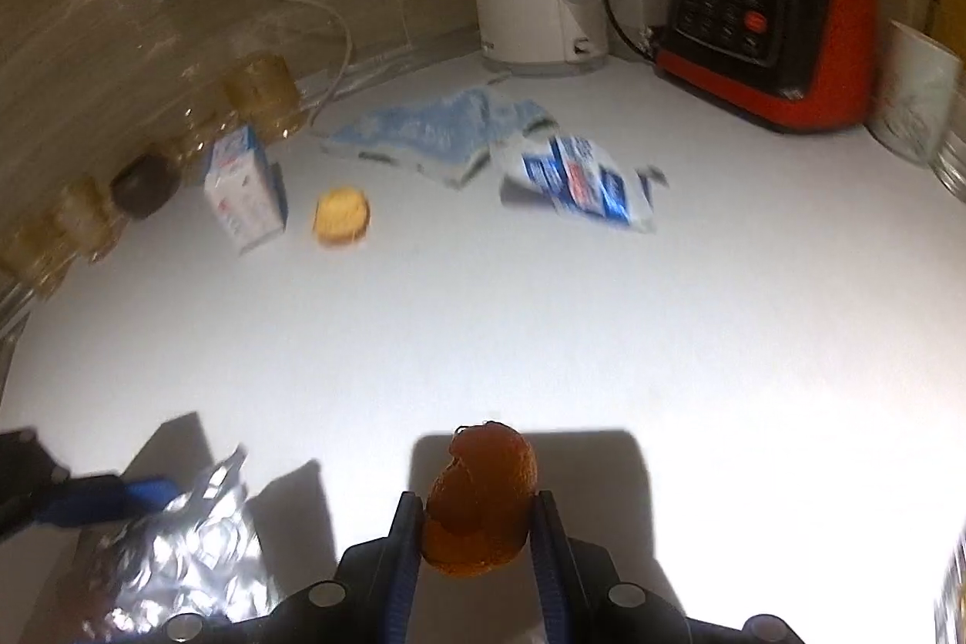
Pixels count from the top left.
Query: Please tell me whether the biscuit or the orange peel is farther from the camera.
Result: The biscuit is further.
Query: Please tell me whether the blue-white wipes packet or the white counter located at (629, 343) is farther from the camera.
Result: The blue-white wipes packet is further.
Query: Please tell me whether the blue cloth or the small milk carton is farther from the camera.
Result: The blue cloth is further.
Query: Can you estimate how wide the orange peel actually is?
Result: My estimate is 2.5 centimeters.
